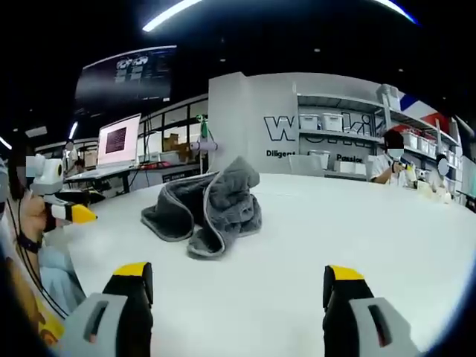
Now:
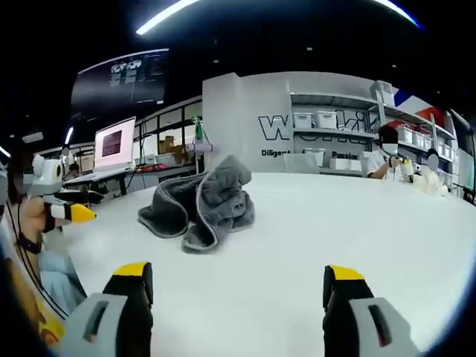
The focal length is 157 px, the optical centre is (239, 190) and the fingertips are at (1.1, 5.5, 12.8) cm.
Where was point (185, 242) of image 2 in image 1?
[191, 247]
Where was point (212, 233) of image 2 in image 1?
[219, 238]
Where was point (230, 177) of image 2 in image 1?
[238, 180]
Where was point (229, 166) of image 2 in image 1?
[238, 169]
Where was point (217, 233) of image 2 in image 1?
[225, 238]
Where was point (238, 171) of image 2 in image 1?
[247, 174]
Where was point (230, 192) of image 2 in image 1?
[238, 196]
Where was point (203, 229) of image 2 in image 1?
[210, 234]
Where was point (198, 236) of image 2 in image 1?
[204, 241]
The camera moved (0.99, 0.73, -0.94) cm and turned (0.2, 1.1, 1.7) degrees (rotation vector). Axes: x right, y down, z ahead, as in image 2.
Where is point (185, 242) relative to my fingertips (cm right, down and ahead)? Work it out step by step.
Same point in image 1: (191, 247)
Lens distortion: small
With the camera's turn undone = (191, 247) rotated by (-0.2, -1.1, -1.7) degrees = (189, 249)
Shift in y = 249 - 242 = 7 px, too small to triangulate
Depth by eye ≈ 22.5 cm
Right of the camera ≈ -8.4 cm
Down from the camera ≈ 8.1 cm
From the fingertips = (right, down, depth) - fingertips = (-8.4, 8.1, 22.5) - (1.1, 5.5, 12.8) = (-9.5, 2.6, 9.7) cm
Is that point where the fingertips would close? no
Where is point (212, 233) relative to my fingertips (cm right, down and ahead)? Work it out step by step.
Same point in image 1: (219, 238)
Lens distortion: small
With the camera's turn undone = (219, 238) rotated by (-0.2, -1.1, -1.7) degrees = (217, 239)
Shift in y = 239 - 233 = 6 px, too small to triangulate
Depth by eye ≈ 22.6 cm
Right of the camera ≈ -4.0 cm
Down from the camera ≈ 6.3 cm
From the fingertips = (right, down, depth) - fingertips = (-4.0, 6.3, 22.6) - (1.1, 5.5, 12.8) = (-5.1, 0.8, 9.8) cm
Is that point where the fingertips would close? no
